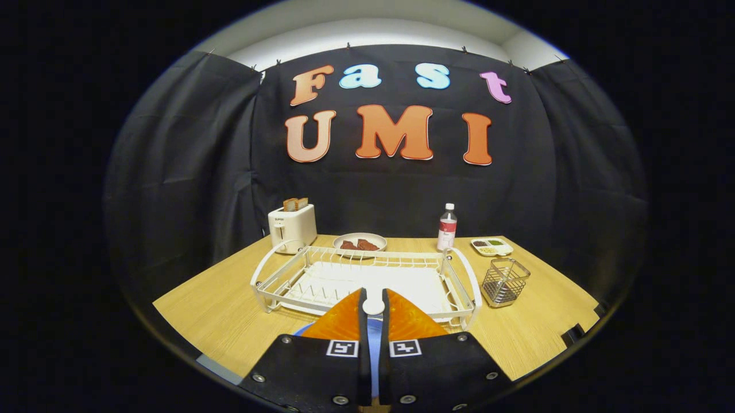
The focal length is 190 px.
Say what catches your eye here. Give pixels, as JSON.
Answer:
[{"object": "spoon", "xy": [373, 306]}, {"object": "wooden table", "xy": [218, 321]}]

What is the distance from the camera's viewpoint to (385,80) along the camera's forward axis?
0.72 metres

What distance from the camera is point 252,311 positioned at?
28.5 centimetres

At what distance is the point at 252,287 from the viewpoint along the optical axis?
28.2 centimetres

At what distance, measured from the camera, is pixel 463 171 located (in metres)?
0.77

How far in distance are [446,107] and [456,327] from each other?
37.94 inches

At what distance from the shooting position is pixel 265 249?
24.37 inches

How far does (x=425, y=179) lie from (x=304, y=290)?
2.271 ft

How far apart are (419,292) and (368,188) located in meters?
0.58

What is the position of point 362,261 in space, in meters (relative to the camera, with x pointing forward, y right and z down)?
(0.565, -0.029, 0.170)

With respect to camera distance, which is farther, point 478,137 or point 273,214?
point 478,137

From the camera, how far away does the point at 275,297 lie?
28.0cm

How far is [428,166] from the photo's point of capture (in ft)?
2.59

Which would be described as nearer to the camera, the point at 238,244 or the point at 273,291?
the point at 273,291

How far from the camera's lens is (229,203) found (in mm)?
761

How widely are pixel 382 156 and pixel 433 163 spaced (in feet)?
0.76

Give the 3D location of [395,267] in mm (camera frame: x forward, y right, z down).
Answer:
(525, 68, 177)

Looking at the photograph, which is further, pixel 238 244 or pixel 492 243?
pixel 238 244
